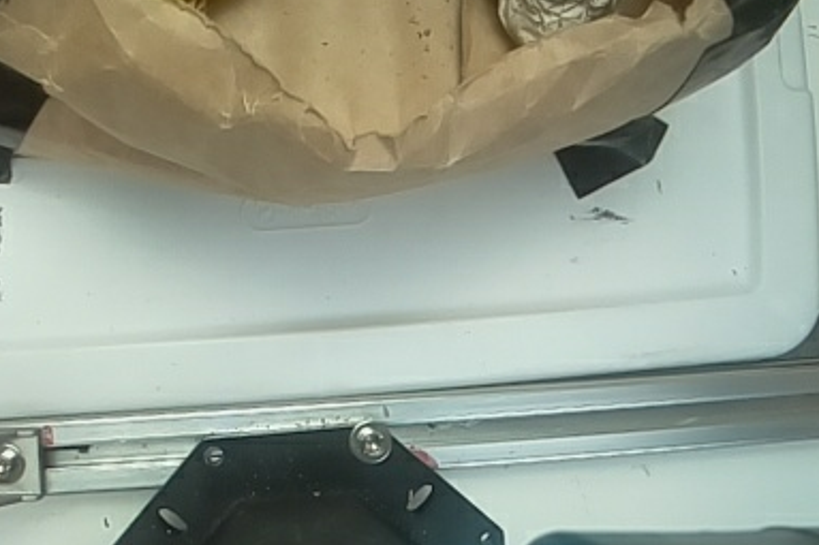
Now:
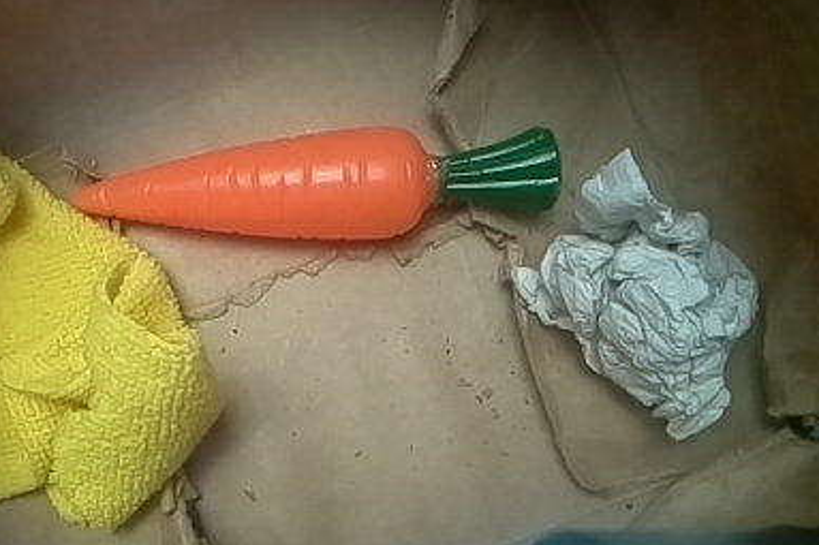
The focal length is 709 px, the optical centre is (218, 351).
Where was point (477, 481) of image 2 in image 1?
[399, 83]
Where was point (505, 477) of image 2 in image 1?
[419, 87]
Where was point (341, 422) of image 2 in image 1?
[321, 15]
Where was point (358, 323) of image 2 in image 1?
out of view
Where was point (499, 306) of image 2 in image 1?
out of view
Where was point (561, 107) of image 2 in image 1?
out of view
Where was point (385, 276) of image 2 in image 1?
out of view
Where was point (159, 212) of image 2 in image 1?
out of view
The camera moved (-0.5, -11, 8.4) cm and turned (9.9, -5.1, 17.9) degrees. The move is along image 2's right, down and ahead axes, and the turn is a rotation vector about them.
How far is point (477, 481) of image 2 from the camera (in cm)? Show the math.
Match in image 1: (399, 83)
Lens distortion: small
Without the rotation = (399, 83) rotated by (-9.9, 5.1, -17.9) degrees = (385, 160)
Parallax in y = 160 - 481 = -321 px
Pixels from centre = 160 - 351 = -191 px
Depth = (focal length × move down - pixels from centre × move ahead) / parallax = (709 × (-11) - (-191) × 8.4) / (-321) = (-7799 - (-1604.4)) / (-321) = -6194.6 / (-321) = 19.3 cm
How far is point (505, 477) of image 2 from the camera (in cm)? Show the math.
Match in image 1: (419, 87)
Lens distortion: small
Without the rotation = (419, 87) rotated by (-9.9, 5.1, -17.9) degrees = (404, 157)
Parallax in y = 157 - 477 = -320 px
Pixels from centre = 157 - 351 = -194 px
Depth = (focal length × move down - pixels from centre × move ahead) / parallax = (709 × (-11) - (-194) × 8.4) / (-320) = (-7799 - (-1629.6)) / (-320) = -6169.4 / (-320) = 19.3 cm
